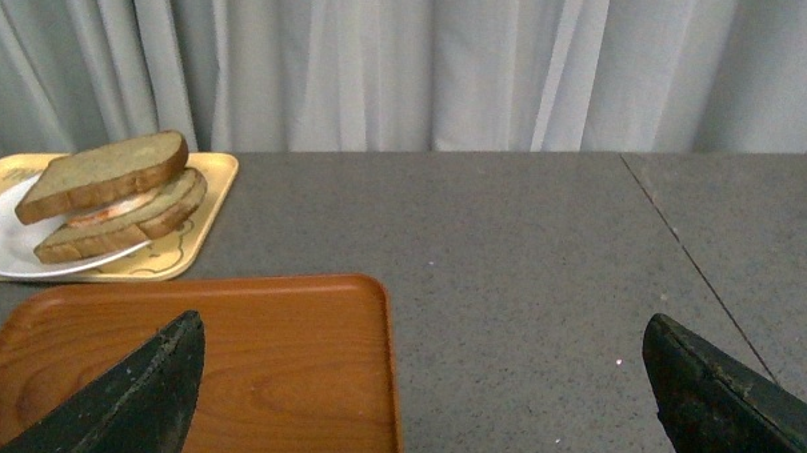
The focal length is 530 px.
Shift needed to aim at the brown tray seen at 295,432, excluding any forward motion? Measure in meters.
0.064 m left; 0.233 m down.

whats the distance to the top slice from the gripper fingers
Measure in meters.
Approximately 0.449 m.

how far ahead along the gripper direction is the brown tray seen at 295,432
Measure in meters.
Approximately 0.152 m.

